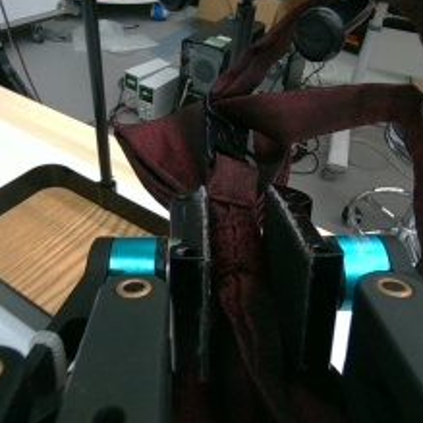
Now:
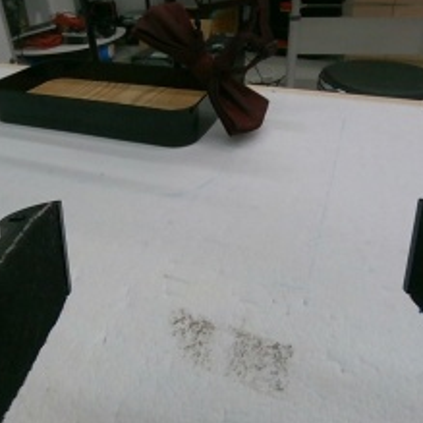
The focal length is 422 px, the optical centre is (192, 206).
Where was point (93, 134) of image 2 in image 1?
hidden
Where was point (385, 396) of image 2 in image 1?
out of view
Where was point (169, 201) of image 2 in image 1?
out of view
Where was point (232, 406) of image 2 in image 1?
out of view
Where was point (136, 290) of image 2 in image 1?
out of view
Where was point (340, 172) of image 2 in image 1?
out of view
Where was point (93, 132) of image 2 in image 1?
hidden
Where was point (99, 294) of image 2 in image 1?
out of view
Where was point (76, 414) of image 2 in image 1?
out of view
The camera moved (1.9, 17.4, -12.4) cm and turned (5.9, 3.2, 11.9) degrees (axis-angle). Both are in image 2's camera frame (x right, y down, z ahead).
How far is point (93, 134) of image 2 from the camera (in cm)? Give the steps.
Match in image 1: hidden, so can't triangulate
Depth by eye ≈ 33.9 cm
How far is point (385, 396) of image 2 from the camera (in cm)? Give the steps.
Match in image 1: out of view, so can't triangulate
Depth by eye ≈ 15.0 cm
